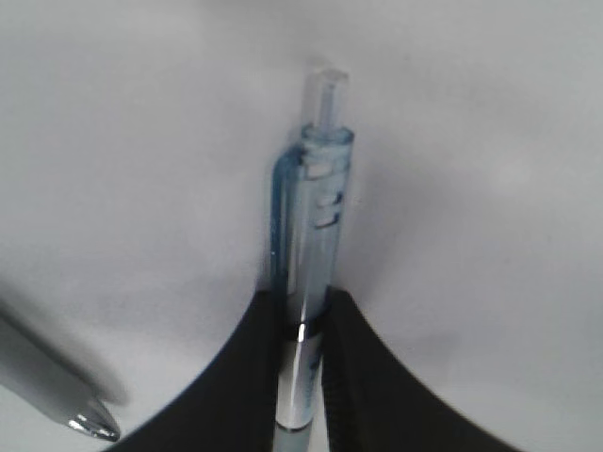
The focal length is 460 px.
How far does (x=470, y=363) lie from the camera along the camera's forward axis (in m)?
0.134

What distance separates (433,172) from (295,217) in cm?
3.3

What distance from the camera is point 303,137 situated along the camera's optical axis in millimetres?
93

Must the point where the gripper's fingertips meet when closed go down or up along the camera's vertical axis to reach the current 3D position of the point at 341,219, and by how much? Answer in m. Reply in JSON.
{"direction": "up", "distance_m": 0.023}

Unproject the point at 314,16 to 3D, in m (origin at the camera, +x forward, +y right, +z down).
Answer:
(0.086, 0.002, -0.036)

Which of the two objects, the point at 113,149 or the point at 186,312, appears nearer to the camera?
the point at 113,149

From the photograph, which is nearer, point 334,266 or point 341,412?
point 341,412

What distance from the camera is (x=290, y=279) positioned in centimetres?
10.6

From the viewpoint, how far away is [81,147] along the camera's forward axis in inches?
3.80

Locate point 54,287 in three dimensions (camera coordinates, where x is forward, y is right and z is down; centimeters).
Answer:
(11.4, -6.1, 1.9)

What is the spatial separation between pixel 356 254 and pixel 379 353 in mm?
32

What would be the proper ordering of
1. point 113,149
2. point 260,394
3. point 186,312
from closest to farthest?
point 260,394 → point 113,149 → point 186,312

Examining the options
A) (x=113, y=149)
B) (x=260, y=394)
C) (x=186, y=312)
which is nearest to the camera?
(x=260, y=394)

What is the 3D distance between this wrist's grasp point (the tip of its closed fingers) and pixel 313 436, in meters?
0.053

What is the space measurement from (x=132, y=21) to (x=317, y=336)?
0.079 metres

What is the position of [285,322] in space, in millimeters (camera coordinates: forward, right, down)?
(111, -4, 28)

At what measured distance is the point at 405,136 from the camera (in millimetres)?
99

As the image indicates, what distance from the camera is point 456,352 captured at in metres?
0.132

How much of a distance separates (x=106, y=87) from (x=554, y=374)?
0.143 meters

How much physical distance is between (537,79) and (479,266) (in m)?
0.047

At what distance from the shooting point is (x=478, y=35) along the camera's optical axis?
9.0cm

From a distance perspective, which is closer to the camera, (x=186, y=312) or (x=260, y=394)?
(x=260, y=394)

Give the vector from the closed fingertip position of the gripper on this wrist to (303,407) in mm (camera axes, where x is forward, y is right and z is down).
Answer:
(3, 1, 28)

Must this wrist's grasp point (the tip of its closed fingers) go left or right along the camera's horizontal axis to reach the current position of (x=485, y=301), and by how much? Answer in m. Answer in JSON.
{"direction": "right", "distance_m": 0.049}

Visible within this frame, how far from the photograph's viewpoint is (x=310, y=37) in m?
0.088

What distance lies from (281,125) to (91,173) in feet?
0.138

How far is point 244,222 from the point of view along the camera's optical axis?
10.8cm
